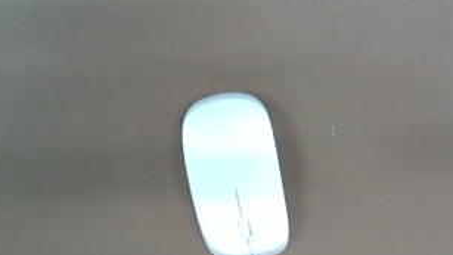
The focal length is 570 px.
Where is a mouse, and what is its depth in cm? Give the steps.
Location: (235, 177)
Edge pixels: (187, 185), (280, 169)
Span in pixels = √((280 - 187)² + (185 - 169)²) = 94 px
Actual span ≈ 6.0 cm
Distance = focal length · actual span / span in pixels = 570 · 6.0 / 94 = 36.4 cm
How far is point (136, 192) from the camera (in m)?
0.384
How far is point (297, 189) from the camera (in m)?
0.382
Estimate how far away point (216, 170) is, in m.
0.360
